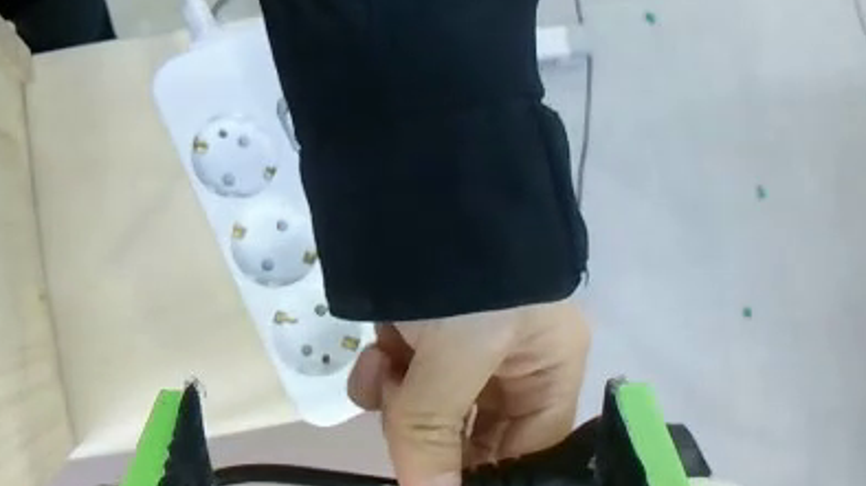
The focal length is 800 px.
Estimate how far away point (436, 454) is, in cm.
22.4
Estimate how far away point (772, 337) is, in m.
1.453
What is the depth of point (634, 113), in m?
1.456
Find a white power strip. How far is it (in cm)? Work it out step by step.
Pixel: (256, 238)
Edges: (201, 40), (338, 420)
Apparent span = √((338 - 201)² + (420 - 40)²) = 404 px
Actual span ≈ 17.4 cm
Distance from the camera = focal length × actual span / apparent span = 800 × 17.4 / 404 = 34.5 cm
